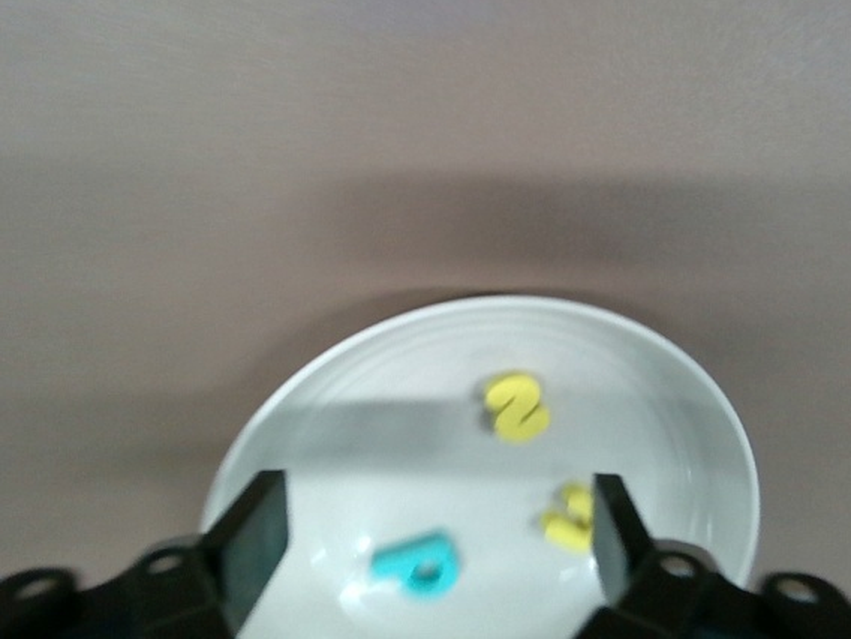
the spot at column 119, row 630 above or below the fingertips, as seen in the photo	below
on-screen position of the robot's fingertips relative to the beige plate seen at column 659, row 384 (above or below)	below
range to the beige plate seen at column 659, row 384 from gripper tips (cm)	9
